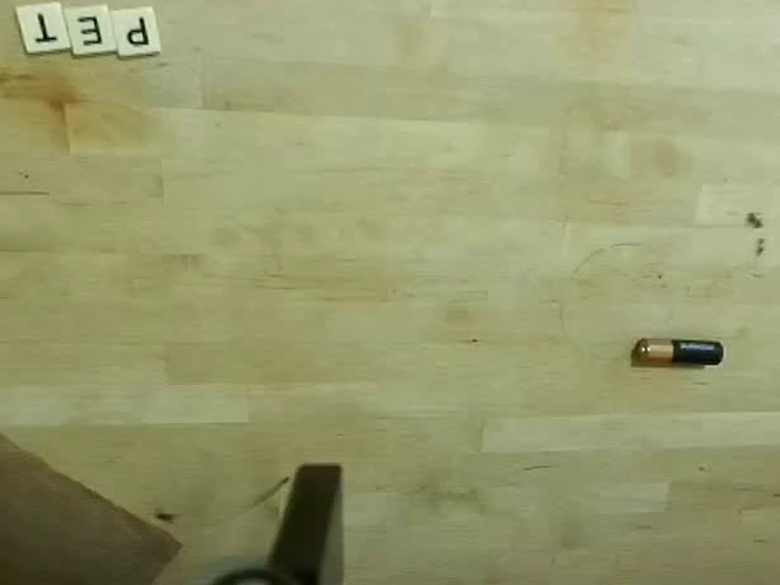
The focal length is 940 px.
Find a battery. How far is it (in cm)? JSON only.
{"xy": [678, 352], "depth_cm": 54.3}
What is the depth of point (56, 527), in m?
0.509
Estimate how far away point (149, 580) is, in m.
0.536
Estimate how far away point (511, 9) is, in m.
0.444
